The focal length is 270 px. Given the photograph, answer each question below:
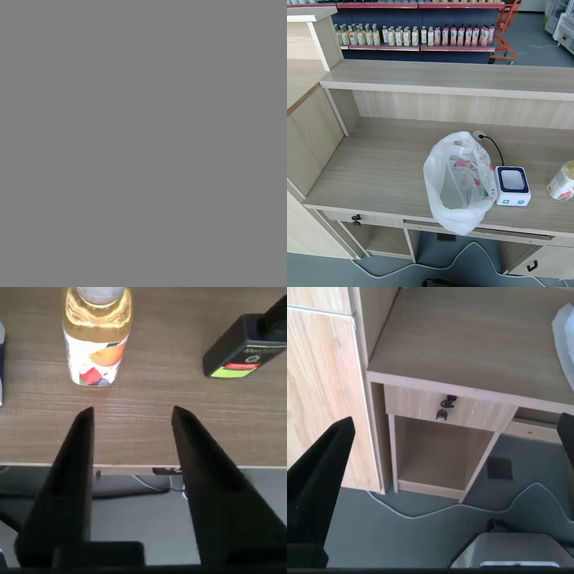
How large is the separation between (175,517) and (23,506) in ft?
1.912

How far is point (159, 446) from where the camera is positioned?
357 millimetres

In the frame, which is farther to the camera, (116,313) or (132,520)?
(132,520)

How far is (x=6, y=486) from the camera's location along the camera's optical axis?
0.902 m

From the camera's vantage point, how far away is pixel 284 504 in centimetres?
120.7

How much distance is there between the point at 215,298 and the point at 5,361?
0.343 m

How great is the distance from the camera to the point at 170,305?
41.9cm

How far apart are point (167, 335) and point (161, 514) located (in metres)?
0.815

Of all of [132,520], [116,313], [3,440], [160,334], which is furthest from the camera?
[132,520]

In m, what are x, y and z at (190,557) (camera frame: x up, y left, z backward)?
(-0.492, -0.178, -1.049)

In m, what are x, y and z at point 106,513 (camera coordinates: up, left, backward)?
(-0.322, 0.145, -1.009)

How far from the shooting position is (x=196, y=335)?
1.362 feet

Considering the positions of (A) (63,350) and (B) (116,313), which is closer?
(B) (116,313)

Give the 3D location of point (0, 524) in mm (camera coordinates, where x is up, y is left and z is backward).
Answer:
(-286, 434, -750)

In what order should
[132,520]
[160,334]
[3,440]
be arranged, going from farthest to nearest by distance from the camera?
1. [132,520]
2. [160,334]
3. [3,440]

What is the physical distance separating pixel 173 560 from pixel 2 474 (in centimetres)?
72.8

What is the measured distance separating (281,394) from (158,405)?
0.643ft

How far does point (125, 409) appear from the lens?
0.359m

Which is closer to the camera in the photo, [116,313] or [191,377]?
[116,313]

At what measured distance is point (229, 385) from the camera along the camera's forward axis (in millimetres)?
406

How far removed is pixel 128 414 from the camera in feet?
1.174

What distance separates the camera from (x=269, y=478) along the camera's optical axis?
47.93 inches

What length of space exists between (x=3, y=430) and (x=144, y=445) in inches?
7.18
